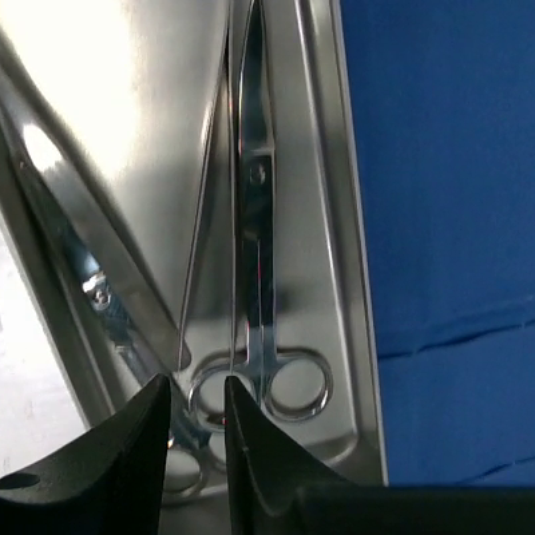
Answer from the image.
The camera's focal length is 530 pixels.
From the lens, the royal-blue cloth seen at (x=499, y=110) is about 0.154m away.
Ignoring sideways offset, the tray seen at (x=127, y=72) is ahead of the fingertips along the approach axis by 0.060m.
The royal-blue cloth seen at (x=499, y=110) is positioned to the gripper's right.
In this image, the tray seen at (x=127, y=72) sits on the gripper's left.
